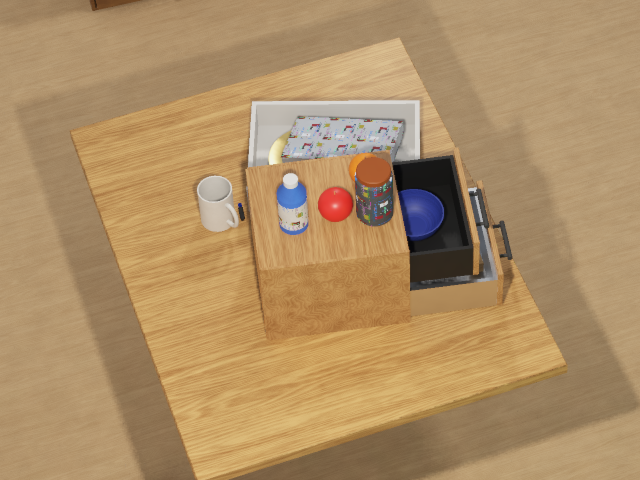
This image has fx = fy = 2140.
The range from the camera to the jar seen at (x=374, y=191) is 430 cm.
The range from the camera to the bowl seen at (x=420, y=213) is 455 cm.
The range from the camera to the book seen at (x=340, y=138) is 476 cm.
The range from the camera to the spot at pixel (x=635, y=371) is 537 cm.
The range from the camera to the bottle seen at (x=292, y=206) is 432 cm.
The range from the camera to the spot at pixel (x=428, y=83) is 599 cm.
